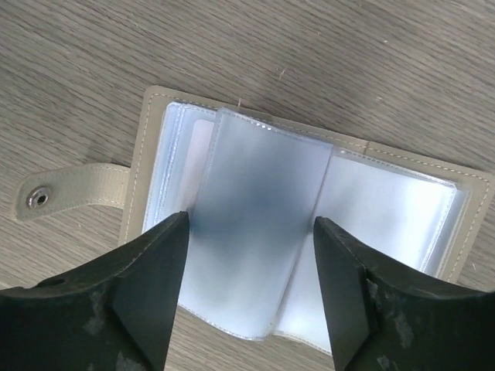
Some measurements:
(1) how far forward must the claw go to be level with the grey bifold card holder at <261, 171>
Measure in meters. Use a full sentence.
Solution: The fingertips would come level with the grey bifold card holder at <261, 171> after a forward move of 0.009 meters.
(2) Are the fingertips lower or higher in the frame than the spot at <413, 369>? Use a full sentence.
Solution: In the frame, the fingertips appear higher than the spot at <413, 369>.
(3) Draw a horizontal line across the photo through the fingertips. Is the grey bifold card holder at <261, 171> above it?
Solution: Yes.
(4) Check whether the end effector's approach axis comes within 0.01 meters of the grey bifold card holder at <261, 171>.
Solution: no
